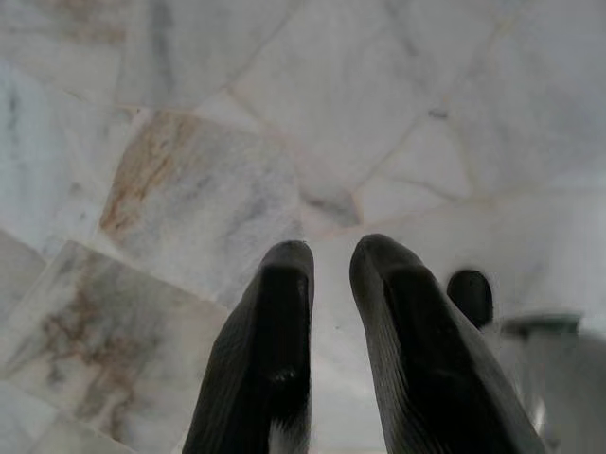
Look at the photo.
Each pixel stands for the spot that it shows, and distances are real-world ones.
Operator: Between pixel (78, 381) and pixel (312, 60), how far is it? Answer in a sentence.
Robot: The direct distance between pixel (312, 60) and pixel (78, 381) works out to 81.3 centimetres.
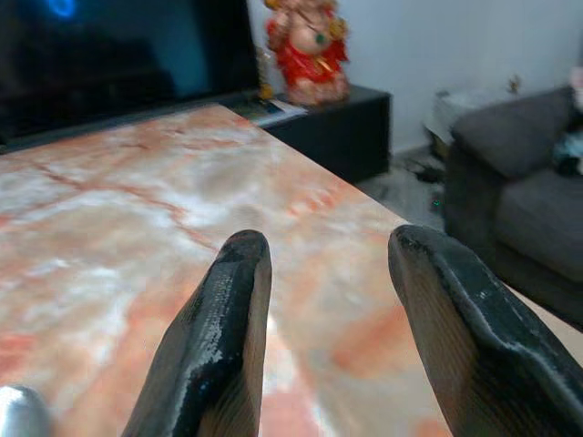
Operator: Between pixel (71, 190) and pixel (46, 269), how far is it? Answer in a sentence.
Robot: The direct distance between pixel (46, 269) and pixel (71, 190) works out to 21.5 centimetres.
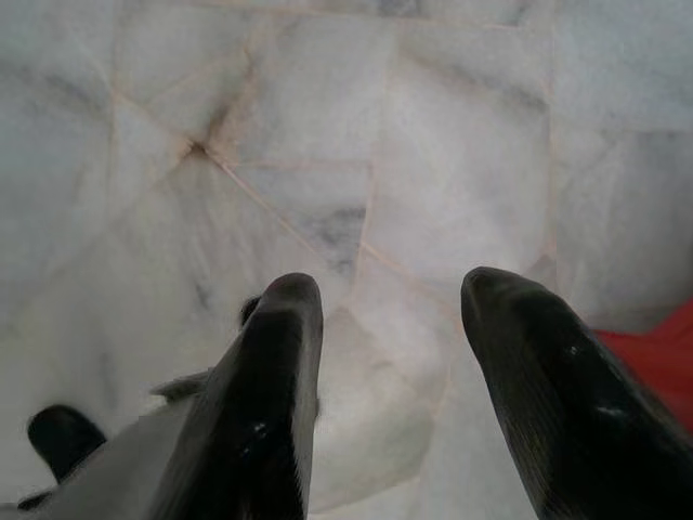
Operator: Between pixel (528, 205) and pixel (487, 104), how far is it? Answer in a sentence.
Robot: The direct distance between pixel (487, 104) and pixel (528, 205) works out to 17.7 centimetres.
